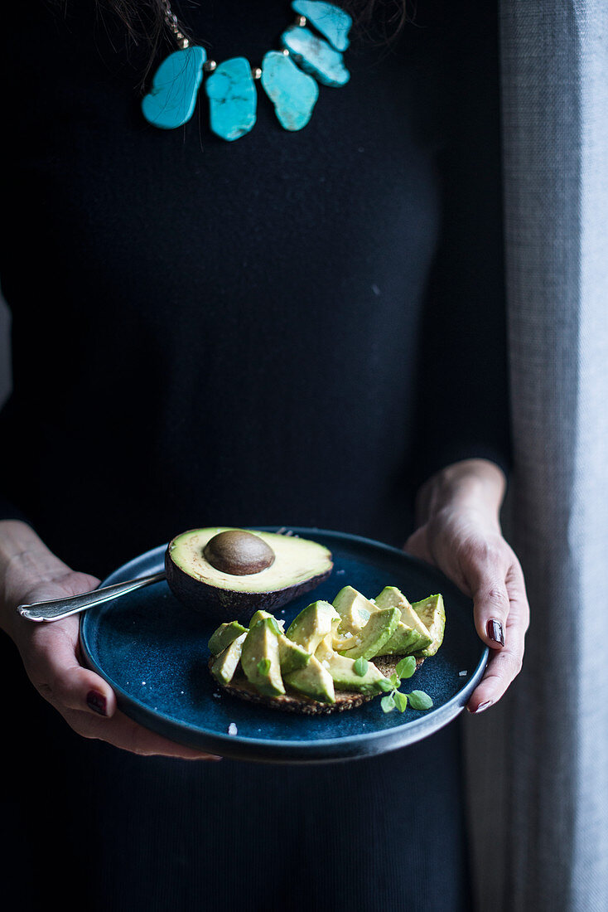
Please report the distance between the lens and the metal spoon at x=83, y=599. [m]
0.65 m.
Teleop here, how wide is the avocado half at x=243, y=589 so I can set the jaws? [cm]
6 cm.
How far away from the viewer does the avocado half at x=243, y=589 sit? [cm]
66 cm.
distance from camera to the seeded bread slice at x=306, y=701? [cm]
57 cm.
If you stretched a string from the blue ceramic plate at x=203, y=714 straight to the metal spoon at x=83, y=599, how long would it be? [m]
0.12 m.
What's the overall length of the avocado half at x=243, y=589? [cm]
11 cm.
